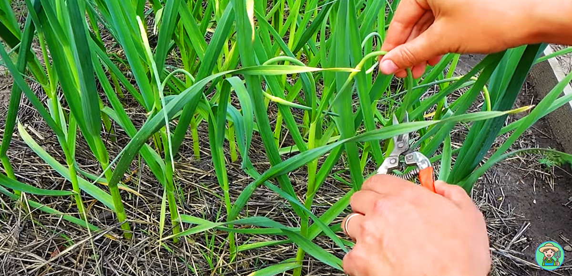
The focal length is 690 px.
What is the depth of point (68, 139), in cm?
80.7
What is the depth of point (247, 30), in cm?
64.7
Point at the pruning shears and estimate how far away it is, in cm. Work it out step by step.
Location: (409, 160)
Endpoints: (393, 114), (433, 192)
Span in pixels = sqrt((433 - 393)^2 + (192 - 114)^2) = 88 px
Actual span: about 8.5 cm
Depth = focal length * actual span / span in pixels = 690 * 8.5 / 88 = 66.6 cm
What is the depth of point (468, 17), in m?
0.60
